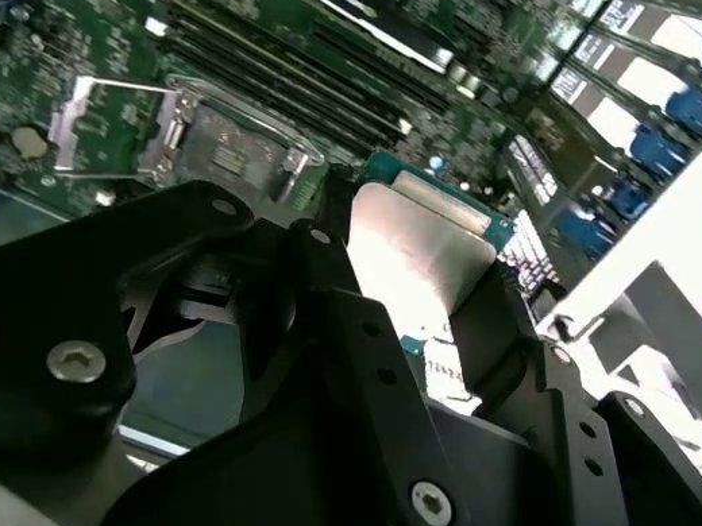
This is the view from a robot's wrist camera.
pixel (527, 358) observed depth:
11.8 cm
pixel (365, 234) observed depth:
14.1 cm
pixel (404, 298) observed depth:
15.2 cm
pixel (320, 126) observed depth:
32.9 cm
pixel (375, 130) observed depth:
32.6 cm
